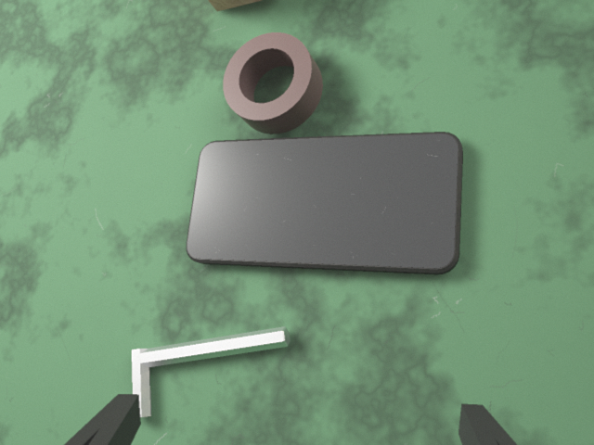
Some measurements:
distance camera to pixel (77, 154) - 35 centimeters.
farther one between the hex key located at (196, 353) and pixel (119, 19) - Pixel (119, 19).
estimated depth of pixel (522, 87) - 26 centimeters.
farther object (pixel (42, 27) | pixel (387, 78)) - Pixel (42, 27).
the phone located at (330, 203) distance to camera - 27 centimeters.
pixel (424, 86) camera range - 28 centimeters.
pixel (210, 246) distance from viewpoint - 29 centimeters.
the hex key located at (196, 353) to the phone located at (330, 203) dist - 10 centimeters.
